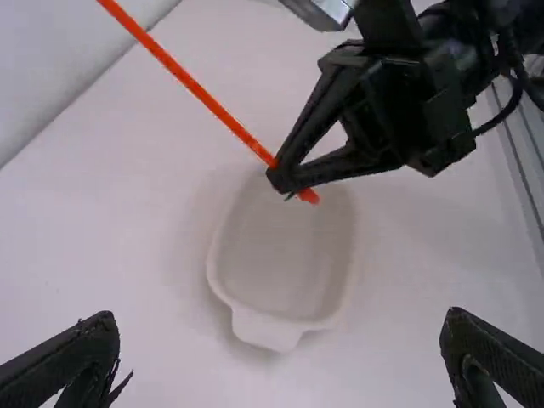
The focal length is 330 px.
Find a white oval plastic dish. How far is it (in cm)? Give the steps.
Pixel: (278, 267)
Opposite edges: (208, 252), (353, 275)
Span in the image = √((353 - 208)² + (275 - 252)²) = 147 px
Real span ≈ 14.5 cm
Distance from the camera = focal length · real span / span in the image = 330 · 14.5 / 147 = 32.6 cm
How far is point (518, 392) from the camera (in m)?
0.066
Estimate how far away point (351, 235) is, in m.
0.370
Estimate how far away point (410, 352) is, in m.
0.331
